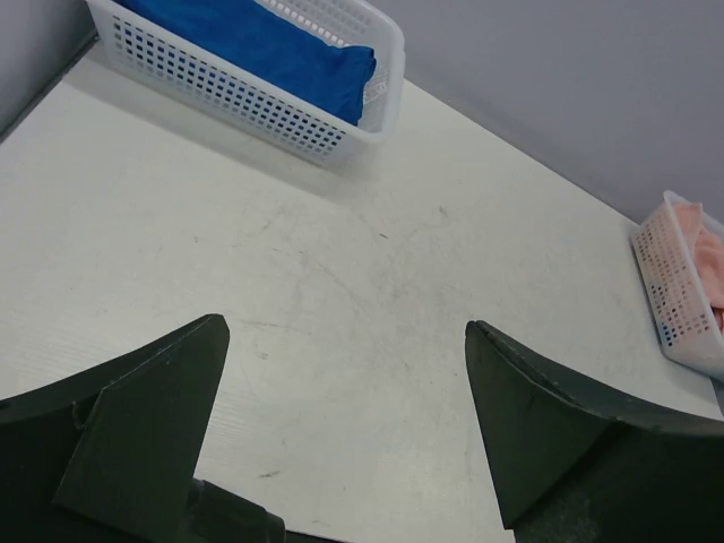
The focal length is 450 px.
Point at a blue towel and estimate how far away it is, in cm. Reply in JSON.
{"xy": [240, 31], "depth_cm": 53.8}
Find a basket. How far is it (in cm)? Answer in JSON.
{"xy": [692, 342], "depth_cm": 71.6}
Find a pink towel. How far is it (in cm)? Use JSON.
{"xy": [705, 243], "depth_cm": 84.3}
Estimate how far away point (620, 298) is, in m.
0.788
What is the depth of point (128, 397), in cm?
8.7
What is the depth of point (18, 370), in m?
0.331
